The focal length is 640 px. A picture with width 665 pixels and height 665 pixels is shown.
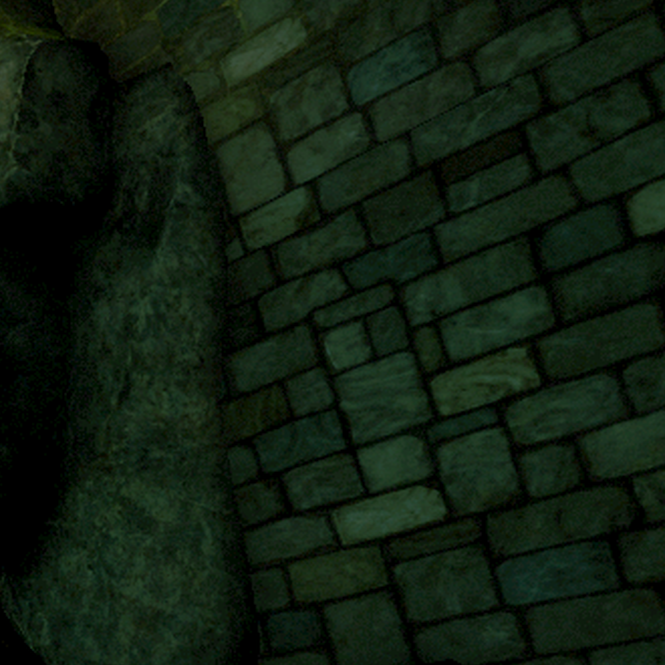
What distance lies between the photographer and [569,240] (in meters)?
5.99

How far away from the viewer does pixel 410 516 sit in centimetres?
588

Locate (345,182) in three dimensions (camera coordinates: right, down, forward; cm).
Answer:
(7, -137, 666)

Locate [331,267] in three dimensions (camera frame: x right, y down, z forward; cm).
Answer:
(-5, -58, 654)

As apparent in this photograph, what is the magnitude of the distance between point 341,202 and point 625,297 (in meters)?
2.63

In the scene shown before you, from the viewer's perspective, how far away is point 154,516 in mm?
6312

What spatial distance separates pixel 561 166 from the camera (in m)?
6.14

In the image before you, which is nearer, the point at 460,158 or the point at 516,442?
the point at 516,442

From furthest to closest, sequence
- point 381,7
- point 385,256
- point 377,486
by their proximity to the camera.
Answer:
point 381,7, point 385,256, point 377,486

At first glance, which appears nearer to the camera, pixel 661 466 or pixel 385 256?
pixel 661 466

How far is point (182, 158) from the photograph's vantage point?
7.07 metres

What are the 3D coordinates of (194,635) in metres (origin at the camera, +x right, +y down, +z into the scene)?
(-1.39, 3.06, 5.97)

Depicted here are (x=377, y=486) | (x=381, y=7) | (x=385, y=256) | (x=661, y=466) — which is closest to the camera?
(x=661, y=466)

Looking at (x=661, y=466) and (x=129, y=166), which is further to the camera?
(x=129, y=166)

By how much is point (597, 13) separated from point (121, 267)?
4.83 m

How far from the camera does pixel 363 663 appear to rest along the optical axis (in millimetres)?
5718

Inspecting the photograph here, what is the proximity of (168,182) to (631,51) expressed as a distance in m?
4.28

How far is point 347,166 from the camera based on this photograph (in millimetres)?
6682

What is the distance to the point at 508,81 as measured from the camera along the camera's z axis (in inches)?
252

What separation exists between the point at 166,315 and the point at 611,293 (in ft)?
13.4

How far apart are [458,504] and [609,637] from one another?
5.20ft

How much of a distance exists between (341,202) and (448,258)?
3.90 feet

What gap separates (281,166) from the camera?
6.88 meters
